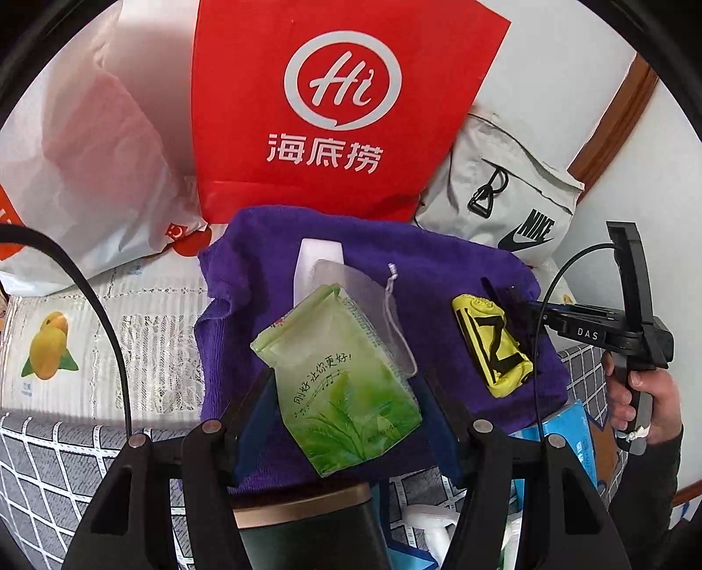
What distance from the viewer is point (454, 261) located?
0.943ft

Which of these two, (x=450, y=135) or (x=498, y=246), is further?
(x=498, y=246)

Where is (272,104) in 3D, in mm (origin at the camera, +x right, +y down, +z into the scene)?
(-54, -146, 151)

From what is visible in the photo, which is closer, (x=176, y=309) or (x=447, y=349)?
(x=176, y=309)

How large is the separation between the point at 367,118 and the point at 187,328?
0.705 feet

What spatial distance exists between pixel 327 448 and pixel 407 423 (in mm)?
35

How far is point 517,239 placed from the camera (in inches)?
11.80

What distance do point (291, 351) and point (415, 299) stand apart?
0.558 feet

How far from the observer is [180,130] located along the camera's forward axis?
16.8cm

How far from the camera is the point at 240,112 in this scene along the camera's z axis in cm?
15.1

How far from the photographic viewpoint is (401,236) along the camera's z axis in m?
0.260

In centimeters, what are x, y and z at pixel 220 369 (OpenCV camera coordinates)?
(-7.5, 3.9, 14.5)

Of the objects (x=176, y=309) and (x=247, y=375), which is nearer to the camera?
(x=247, y=375)

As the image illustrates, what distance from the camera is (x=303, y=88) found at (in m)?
0.144

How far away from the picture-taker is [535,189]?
26.2cm

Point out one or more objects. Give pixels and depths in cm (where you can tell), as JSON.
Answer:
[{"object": "red bag", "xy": [347, 110], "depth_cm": 16.4}, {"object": "white drawstring pouch", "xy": [373, 294]}, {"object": "green packet", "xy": [351, 408], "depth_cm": 10.1}, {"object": "mango-printed pack", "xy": [57, 347]}, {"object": "white plastic bag", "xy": [88, 132]}, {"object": "purple towel", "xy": [439, 263], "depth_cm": 28.4}]

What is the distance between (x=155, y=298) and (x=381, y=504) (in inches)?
9.37

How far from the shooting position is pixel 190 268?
0.683 ft
